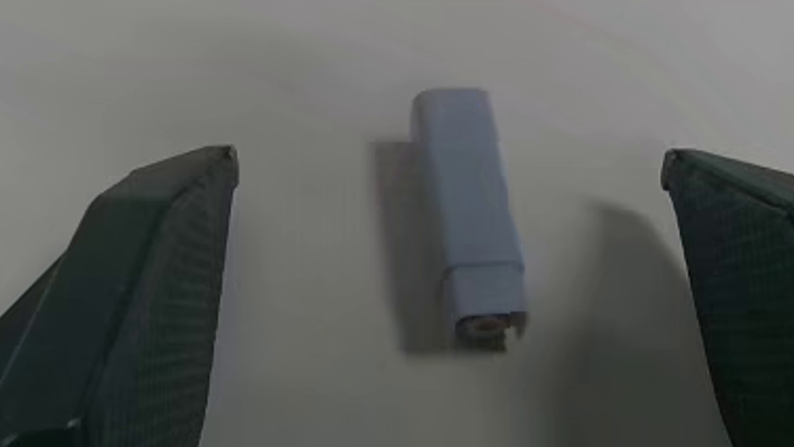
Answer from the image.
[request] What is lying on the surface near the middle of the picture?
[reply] A long blue-grey object with a ragged end
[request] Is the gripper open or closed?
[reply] Open
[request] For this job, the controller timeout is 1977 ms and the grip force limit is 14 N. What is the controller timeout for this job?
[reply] 1977 ms
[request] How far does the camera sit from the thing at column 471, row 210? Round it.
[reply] 10 centimeters
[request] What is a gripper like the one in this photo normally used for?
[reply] It is used to grasp, hold and move objects.
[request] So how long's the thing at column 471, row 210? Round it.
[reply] 3 centimeters
